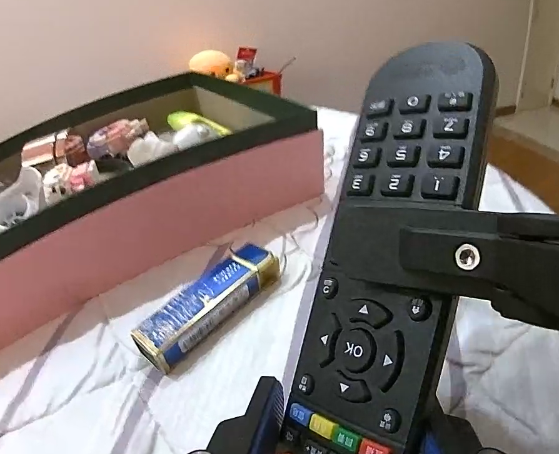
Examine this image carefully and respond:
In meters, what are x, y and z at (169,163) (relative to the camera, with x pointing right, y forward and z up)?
(-0.058, 0.198, 0.035)

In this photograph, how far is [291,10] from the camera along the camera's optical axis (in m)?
1.403

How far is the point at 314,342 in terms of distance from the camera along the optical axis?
0.102 meters

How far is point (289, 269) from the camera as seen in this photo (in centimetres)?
20.0

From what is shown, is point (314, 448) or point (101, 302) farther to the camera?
point (101, 302)

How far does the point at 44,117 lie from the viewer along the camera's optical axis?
3.525ft

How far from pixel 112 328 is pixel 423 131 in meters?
0.165

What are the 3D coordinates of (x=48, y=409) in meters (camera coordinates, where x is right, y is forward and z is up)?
(-0.109, 0.138, -0.076)

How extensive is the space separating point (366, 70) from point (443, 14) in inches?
26.16

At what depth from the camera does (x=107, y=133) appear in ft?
1.135

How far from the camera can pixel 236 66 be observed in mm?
1357

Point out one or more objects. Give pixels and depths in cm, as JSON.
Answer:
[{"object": "white quilt", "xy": [37, 439], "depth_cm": 12.5}]

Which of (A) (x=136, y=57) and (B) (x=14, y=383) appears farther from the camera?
(A) (x=136, y=57)

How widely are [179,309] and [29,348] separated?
0.315ft

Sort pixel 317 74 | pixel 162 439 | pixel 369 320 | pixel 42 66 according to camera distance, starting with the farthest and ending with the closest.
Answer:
pixel 317 74 → pixel 42 66 → pixel 162 439 → pixel 369 320

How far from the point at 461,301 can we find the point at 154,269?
16.6 centimetres

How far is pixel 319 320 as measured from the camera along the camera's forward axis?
0.335ft

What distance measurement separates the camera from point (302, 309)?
0.576ft
